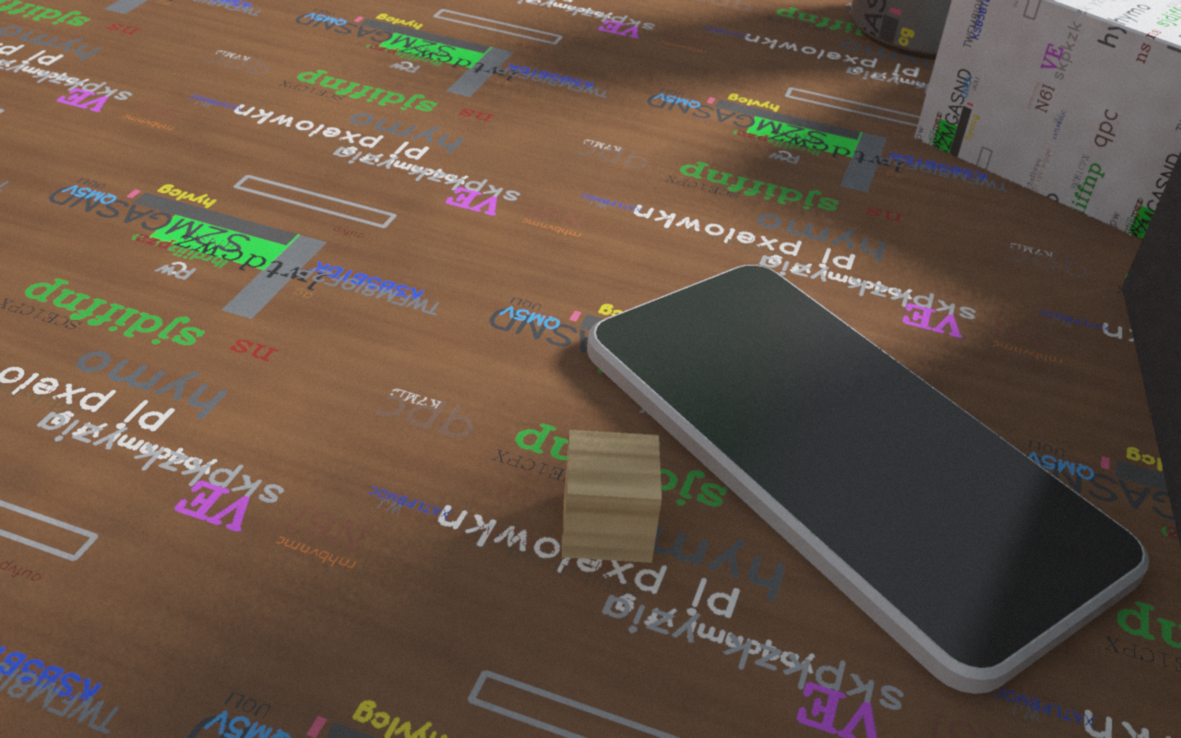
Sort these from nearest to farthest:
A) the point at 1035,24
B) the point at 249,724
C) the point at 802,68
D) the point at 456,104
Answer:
the point at 249,724, the point at 1035,24, the point at 456,104, the point at 802,68

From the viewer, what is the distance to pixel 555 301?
1.226ft

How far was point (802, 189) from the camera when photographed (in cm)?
43.6

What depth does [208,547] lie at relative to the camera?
28.9cm

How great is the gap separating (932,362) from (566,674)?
159 millimetres

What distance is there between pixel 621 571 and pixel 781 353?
3.56 inches

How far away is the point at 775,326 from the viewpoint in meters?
0.358

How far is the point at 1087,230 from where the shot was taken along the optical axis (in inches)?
16.88

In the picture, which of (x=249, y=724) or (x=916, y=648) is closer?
(x=249, y=724)

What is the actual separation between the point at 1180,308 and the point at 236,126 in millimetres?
317

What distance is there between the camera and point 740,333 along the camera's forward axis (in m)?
0.354

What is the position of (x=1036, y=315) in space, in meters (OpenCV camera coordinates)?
(0.141, -0.017, 0.387)

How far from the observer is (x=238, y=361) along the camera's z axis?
0.341m

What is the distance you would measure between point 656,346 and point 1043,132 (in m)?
0.183

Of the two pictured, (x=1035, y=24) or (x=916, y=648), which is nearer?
(x=916, y=648)

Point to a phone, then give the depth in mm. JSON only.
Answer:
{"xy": [873, 474], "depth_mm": 313}

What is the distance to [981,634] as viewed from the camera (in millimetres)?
275

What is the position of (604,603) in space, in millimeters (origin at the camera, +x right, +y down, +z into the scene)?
(3, 55, 284)
